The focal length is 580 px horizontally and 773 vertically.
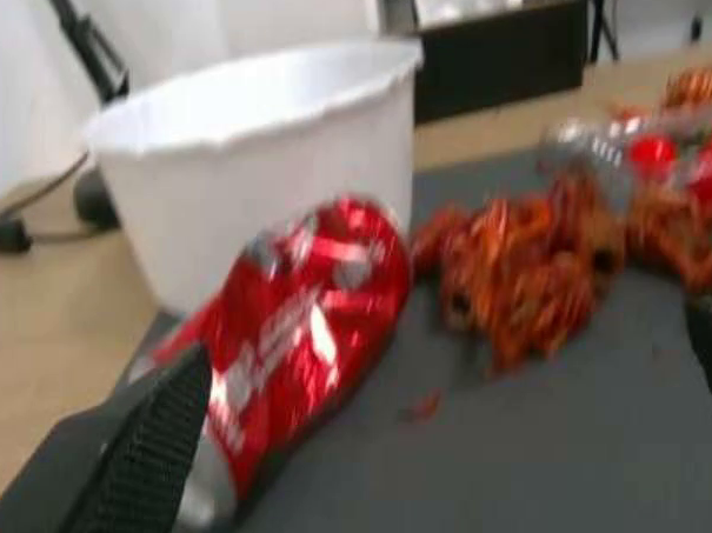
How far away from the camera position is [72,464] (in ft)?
0.283

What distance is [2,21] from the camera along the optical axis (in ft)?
2.472

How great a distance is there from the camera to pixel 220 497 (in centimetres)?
21.5

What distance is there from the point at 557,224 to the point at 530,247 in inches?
0.94

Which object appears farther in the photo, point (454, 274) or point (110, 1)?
point (110, 1)

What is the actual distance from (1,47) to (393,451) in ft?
2.439

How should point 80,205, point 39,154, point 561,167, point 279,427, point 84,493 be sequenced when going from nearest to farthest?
point 84,493
point 279,427
point 561,167
point 80,205
point 39,154

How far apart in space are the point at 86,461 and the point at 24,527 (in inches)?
0.43

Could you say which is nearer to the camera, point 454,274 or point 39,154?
point 454,274

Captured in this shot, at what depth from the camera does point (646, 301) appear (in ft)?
0.960

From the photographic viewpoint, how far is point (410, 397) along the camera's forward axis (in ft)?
0.904

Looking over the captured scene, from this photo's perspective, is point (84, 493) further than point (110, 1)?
No

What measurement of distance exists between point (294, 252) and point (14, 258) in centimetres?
43.4

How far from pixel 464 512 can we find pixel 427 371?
0.079 meters

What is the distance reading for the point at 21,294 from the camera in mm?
502

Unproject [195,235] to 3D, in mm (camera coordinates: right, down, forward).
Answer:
(-90, -13, 335)

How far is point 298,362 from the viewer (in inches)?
9.81

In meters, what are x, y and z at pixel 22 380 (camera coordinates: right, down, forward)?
(-0.214, 0.056, 0.384)

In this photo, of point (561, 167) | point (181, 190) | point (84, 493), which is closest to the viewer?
point (84, 493)

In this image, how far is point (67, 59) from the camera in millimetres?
765

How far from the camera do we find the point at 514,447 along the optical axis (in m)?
0.236

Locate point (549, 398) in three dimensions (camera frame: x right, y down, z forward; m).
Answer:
(0.089, 0.045, 0.255)

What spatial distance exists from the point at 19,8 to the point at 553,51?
25.66 inches
